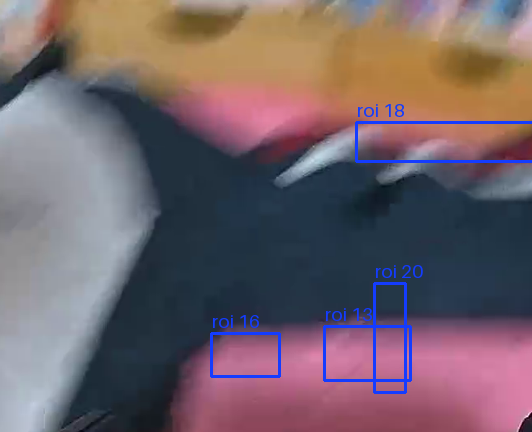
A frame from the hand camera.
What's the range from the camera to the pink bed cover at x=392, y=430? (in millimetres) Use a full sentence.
From where the picture was taken, the pink bed cover at x=392, y=430 is about 242mm away.

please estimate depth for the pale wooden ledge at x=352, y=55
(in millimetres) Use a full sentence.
The pale wooden ledge at x=352, y=55 lies at roughly 518mm from the camera.

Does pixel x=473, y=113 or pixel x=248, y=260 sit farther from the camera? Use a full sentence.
Seen from the camera, of pixel x=473, y=113 and pixel x=248, y=260 the further one is pixel x=473, y=113.

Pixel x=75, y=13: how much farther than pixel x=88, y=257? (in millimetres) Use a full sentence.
Behind pixel x=88, y=257, at a greater camera distance, sits pixel x=75, y=13, by 211mm.

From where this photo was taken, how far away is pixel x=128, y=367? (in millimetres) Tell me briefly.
The z-distance from the camera to pixel x=128, y=367 is 259mm.

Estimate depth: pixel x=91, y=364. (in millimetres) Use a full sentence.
Relative to the camera, pixel x=91, y=364 sits at a depth of 256mm.

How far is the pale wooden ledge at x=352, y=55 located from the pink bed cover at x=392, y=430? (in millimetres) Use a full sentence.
The direct distance between the pale wooden ledge at x=352, y=55 and the pink bed cover at x=392, y=430 works out to 357mm.

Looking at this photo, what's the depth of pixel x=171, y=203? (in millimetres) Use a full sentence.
From where the picture was taken, pixel x=171, y=203 is about 383mm away.

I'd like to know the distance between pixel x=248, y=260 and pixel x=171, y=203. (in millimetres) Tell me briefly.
The estimated distance from pixel x=171, y=203 to pixel x=248, y=260 is 77mm.

